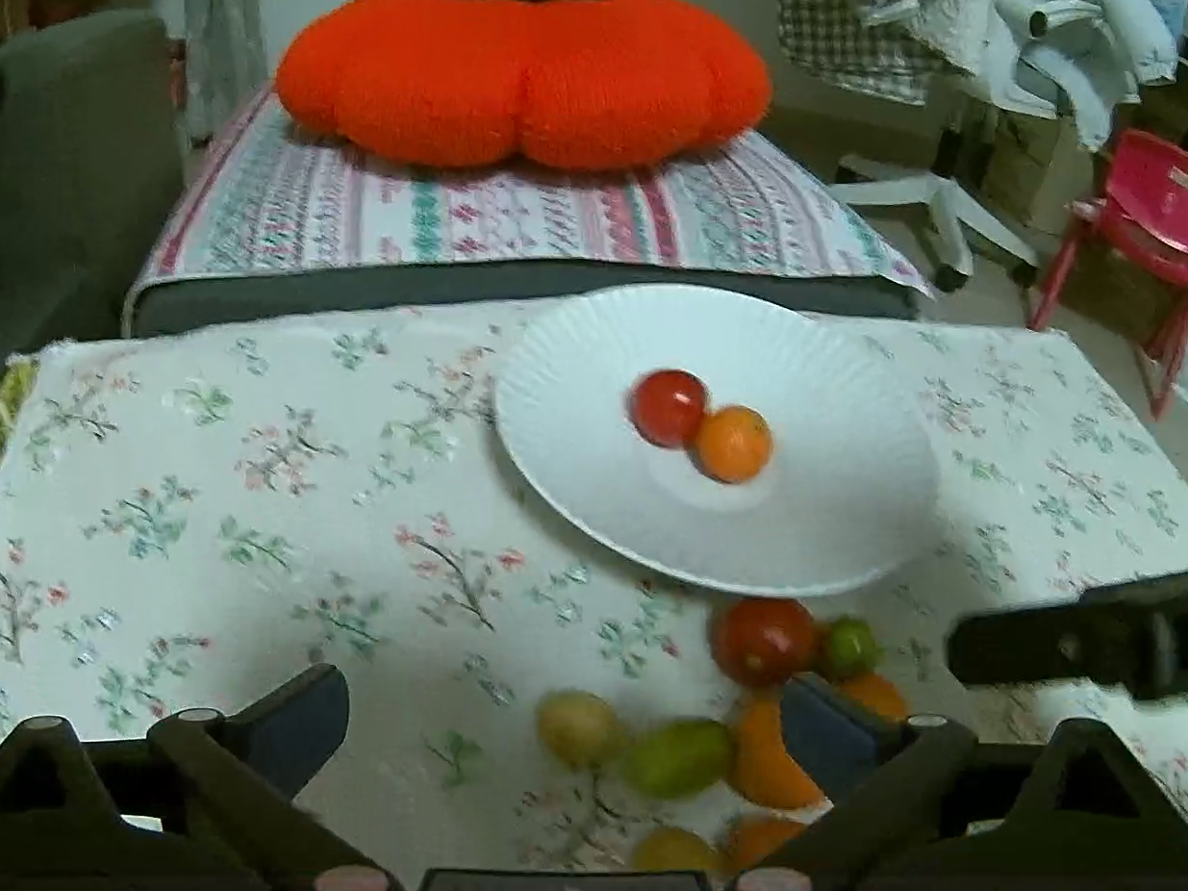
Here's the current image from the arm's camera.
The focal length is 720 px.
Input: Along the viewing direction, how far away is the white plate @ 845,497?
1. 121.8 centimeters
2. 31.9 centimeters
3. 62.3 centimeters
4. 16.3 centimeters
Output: 2
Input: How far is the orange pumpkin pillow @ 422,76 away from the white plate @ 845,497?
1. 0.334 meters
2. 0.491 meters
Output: 1
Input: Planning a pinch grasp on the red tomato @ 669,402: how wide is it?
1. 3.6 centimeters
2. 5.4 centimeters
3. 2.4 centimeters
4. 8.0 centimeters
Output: 1
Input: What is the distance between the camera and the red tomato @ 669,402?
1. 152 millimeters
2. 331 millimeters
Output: 2
